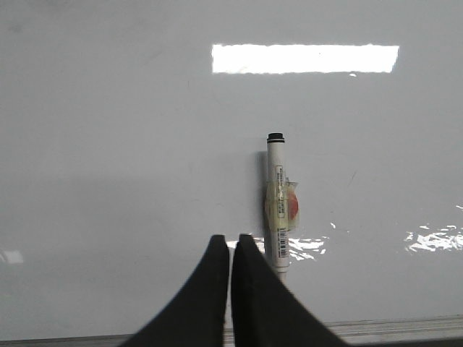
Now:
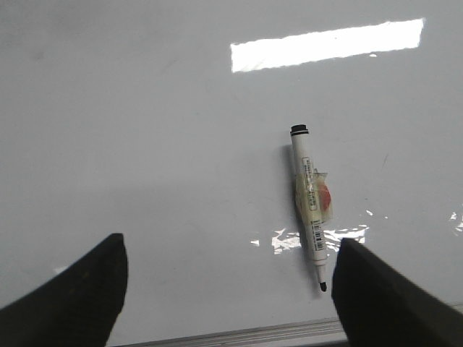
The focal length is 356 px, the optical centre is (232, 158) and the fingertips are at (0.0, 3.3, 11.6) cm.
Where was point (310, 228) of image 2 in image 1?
[276, 235]
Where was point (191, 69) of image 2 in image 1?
[173, 65]
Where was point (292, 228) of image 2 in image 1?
[258, 234]
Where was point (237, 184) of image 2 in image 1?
[209, 185]
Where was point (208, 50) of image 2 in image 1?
[193, 48]
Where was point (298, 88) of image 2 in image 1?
[278, 97]
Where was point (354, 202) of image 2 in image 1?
[320, 213]
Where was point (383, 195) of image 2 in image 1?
[347, 210]
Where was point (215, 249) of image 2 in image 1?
[178, 247]
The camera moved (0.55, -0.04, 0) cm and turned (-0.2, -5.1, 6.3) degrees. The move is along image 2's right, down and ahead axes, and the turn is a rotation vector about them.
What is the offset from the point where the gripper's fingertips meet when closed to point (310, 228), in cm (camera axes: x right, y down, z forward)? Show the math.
Same point in image 1: (276, 235)
Lens distortion: small
Without the rotation = (276, 235) rotated by (0.2, 5.1, -6.3) degrees = (317, 228)
Shift in x = 317 − 310 = 7 px, too small to triangulate
Estimated depth ≈ 29.7 cm
Right of the camera = (x − centre x) × depth / focal length = (310 − 232) × 29.7 / 356 = 6.5 cm
Down from the camera = (y − centre y) × depth / focal length = (228 − 158) × 29.7 / 356 = 5.8 cm
Offset = (right, down, depth) − fingertips = (6.5, 5.8, 29.7) − (0.0, 3.3, 11.6) = (6.5, 2.5, 18.1) cm
If I closed now, would that point be between the fingertips? no
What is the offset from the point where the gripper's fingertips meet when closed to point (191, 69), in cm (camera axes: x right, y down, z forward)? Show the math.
Same point in image 1: (173, 65)
Lens distortion: small
Without the rotation = (173, 65) rotated by (0.2, 5.1, -6.3) degrees = (195, 70)
Shift in x = 195 − 191 = 4 px, too small to triangulate
Estimated depth ≈ 33.9 cm
Right of the camera = (x − centre x) × depth / focal length = (191 − 232) × 33.9 / 356 = -3.9 cm
Down from the camera = (y − centre y) × depth / focal length = (69 − 158) × 33.9 / 356 = -8.5 cm
Offset = (right, down, depth) − fingertips = (-3.9, -8.5, 33.9) − (0.0, 3.3, 11.6) = (-3.9, -11.8, 22.3) cm
If I closed now, would that point be between the fingertips? no
